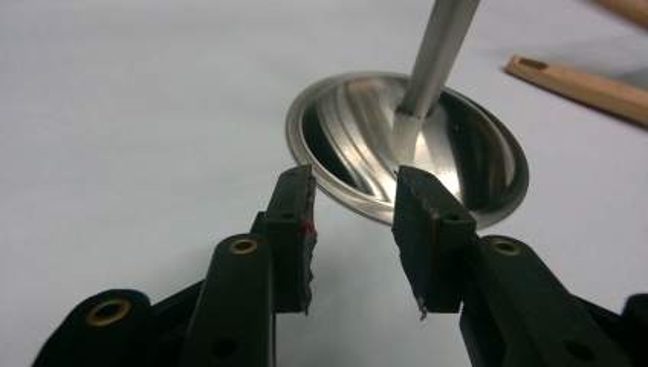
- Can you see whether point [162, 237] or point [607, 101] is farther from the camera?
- Comparing point [607, 101] and point [162, 237], the more distant object is point [607, 101].
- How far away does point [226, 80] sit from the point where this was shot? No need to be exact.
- Point [226, 80] sits 23 cm from the camera.
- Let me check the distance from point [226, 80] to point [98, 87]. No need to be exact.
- The distance of point [226, 80] from point [98, 87] is about 8 cm.
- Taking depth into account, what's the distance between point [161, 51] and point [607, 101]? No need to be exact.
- A string stretched from point [161, 51] to point [607, 101] would measure 34 cm.
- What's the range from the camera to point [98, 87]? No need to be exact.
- Point [98, 87] lies at roughly 20 cm from the camera.
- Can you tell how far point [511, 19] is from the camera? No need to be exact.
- Point [511, 19] sits 39 cm from the camera.
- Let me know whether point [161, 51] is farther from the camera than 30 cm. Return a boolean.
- False
